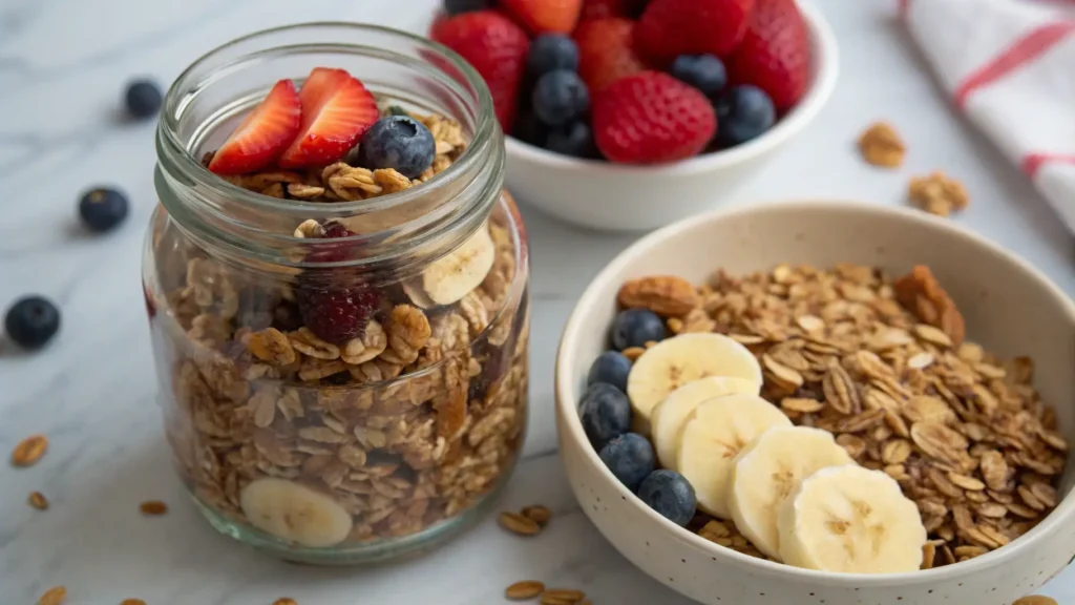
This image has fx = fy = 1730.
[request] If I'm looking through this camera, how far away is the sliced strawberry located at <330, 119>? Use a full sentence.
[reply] The camera sees the sliced strawberry located at <330, 119> at a depth of 37.9 centimetres.
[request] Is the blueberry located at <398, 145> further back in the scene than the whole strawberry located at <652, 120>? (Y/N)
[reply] N.
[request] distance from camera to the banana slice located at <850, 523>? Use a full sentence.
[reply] From the viewpoint of this photo, the banana slice located at <850, 523> is 38.7 centimetres away.
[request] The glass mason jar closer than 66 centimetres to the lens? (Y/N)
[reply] Y.
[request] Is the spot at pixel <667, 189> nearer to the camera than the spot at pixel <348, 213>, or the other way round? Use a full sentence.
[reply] Out of the spot at pixel <348, 213> and the spot at pixel <667, 189>, closest to the camera is the spot at pixel <348, 213>.
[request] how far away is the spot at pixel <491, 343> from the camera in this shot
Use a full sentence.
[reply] In camera coordinates, the spot at pixel <491, 343> has a depth of 39.2 centimetres.
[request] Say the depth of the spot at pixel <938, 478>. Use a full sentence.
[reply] The depth of the spot at pixel <938, 478> is 40.4 centimetres.
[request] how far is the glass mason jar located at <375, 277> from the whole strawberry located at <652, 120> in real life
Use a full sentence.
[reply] The glass mason jar located at <375, 277> lies at a distance from the whole strawberry located at <652, 120> of about 11.5 centimetres.
